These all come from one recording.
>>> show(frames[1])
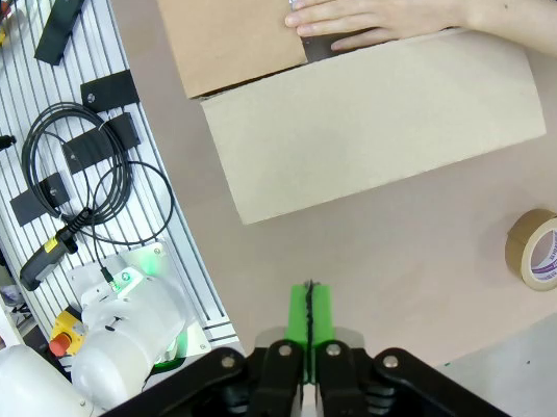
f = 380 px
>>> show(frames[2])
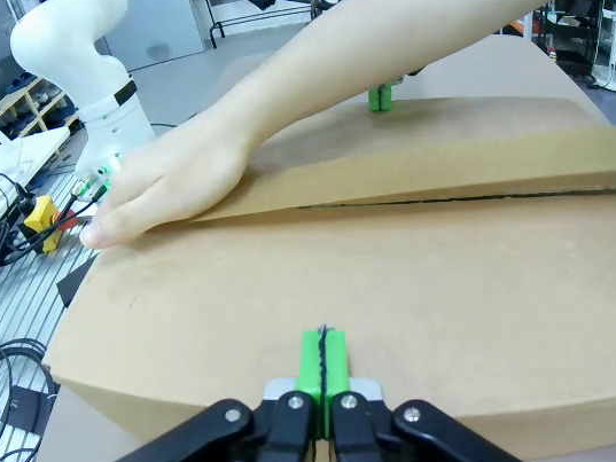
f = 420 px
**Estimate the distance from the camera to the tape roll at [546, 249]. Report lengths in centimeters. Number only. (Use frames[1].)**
42.7

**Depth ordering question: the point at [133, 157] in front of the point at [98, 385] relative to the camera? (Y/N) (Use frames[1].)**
N

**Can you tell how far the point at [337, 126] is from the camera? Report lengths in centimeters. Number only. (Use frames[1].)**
33.4

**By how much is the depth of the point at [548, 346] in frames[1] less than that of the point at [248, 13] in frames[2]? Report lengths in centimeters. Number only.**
199.9

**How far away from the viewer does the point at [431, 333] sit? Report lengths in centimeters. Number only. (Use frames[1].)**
50.1

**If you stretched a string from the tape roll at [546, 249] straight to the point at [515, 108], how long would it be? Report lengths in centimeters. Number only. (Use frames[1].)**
24.0

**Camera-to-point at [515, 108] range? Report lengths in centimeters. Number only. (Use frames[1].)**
31.2

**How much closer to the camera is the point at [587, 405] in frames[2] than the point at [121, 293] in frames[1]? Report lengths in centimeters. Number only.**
44.9

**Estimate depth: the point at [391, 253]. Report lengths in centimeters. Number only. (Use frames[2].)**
20.6

